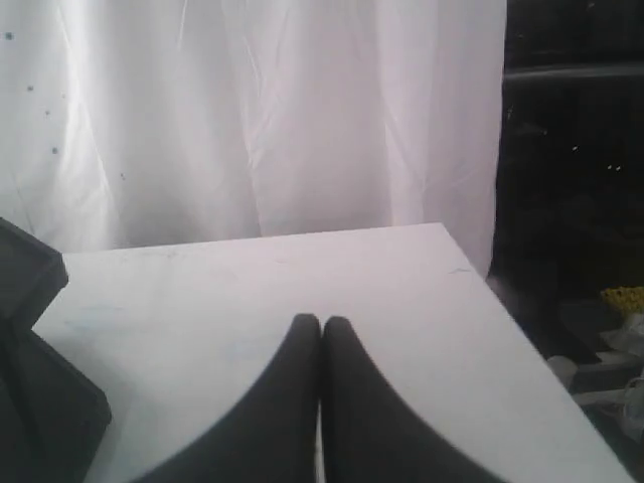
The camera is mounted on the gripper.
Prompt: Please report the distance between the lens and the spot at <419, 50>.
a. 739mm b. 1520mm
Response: a.

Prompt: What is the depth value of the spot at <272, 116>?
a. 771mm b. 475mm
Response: a.

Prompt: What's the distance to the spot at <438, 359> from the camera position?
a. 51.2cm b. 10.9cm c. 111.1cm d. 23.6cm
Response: a.

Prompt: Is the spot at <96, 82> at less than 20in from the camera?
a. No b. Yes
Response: a.

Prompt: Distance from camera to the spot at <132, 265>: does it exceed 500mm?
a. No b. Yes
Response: b.

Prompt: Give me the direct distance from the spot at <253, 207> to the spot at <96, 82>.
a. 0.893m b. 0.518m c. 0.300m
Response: c.

